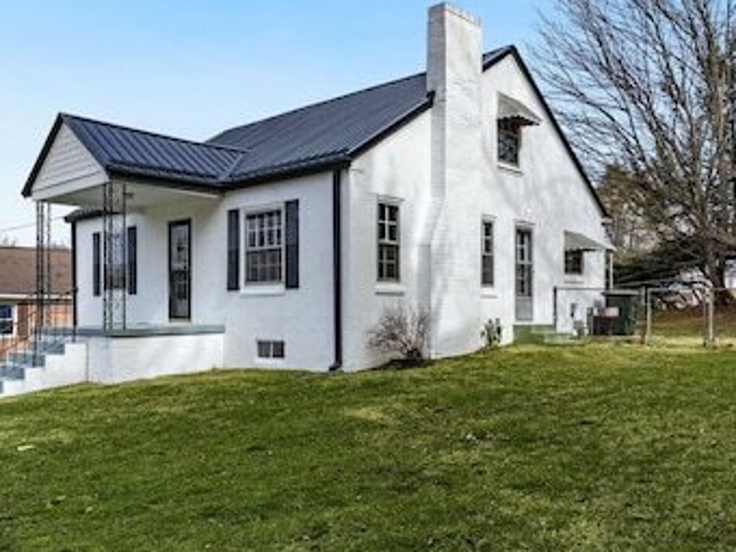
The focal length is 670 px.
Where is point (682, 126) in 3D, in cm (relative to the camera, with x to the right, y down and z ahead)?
(1027, -484, 2123)

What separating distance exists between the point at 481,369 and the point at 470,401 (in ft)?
8.21

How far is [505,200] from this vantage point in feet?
45.8

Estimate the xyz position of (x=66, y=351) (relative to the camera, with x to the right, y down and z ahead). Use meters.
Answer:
(-5.34, 1.37, 12.19)

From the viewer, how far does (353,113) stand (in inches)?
548

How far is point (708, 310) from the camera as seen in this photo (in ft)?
39.0

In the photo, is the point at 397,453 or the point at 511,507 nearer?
the point at 511,507

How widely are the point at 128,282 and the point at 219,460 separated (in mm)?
10425

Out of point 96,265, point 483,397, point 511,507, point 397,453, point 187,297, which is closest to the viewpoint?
point 511,507

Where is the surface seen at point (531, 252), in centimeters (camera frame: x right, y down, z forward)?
(368, -52, 1469)

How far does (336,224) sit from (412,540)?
7.80 meters

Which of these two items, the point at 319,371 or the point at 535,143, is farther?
the point at 535,143

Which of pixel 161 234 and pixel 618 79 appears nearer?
pixel 161 234

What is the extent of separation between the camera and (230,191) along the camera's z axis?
1308cm

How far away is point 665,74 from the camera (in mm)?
21231

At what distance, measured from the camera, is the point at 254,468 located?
5.67m

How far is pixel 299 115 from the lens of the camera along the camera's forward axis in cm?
1599

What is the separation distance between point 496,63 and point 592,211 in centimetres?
496

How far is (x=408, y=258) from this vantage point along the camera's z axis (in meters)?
12.0

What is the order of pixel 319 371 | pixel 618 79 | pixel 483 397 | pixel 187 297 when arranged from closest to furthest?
pixel 483 397 → pixel 319 371 → pixel 187 297 → pixel 618 79

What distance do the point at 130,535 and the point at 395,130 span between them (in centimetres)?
881

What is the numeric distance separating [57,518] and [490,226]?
10405mm

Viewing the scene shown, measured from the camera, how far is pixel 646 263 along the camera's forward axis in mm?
24809
